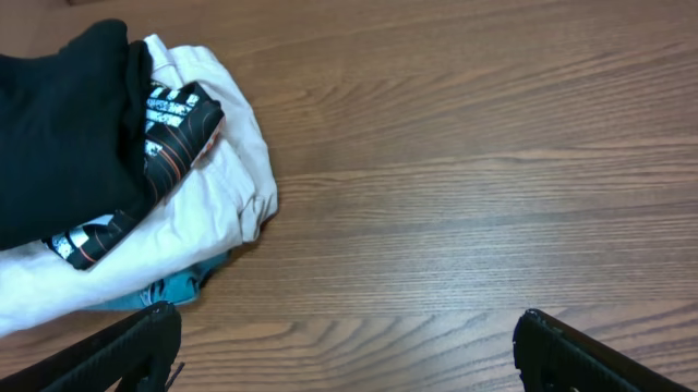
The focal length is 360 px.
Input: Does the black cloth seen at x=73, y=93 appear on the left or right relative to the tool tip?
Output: Left
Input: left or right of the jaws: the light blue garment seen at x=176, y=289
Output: Left
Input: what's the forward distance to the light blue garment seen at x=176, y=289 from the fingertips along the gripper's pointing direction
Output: 18.4 cm
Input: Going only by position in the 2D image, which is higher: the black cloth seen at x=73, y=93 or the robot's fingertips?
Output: The black cloth seen at x=73, y=93
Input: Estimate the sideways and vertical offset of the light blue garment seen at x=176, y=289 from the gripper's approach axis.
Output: Left 16.1 cm; down 14.8 cm
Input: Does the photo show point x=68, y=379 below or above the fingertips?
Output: Below
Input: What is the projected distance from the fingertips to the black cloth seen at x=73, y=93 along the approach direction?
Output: 23.5 cm
